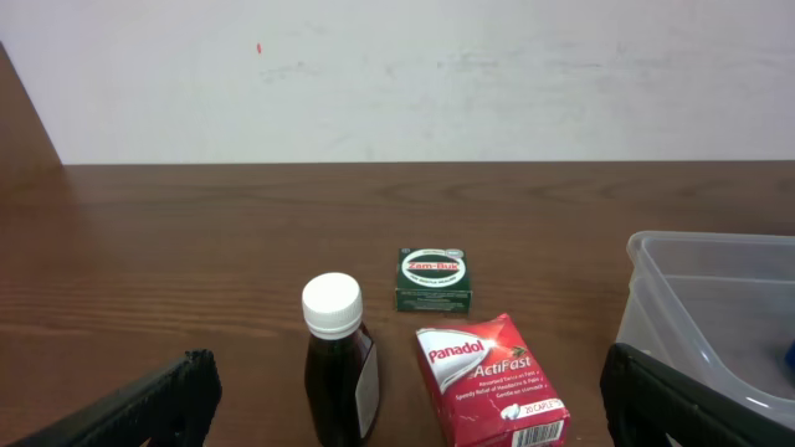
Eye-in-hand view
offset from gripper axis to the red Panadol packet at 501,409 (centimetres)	right: 5.8 and down: 12.2
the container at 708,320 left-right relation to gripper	right
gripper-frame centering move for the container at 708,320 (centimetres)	right: 22.1 and down: 11.6
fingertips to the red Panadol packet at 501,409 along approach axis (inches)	3.5
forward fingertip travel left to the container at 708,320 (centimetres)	15.7
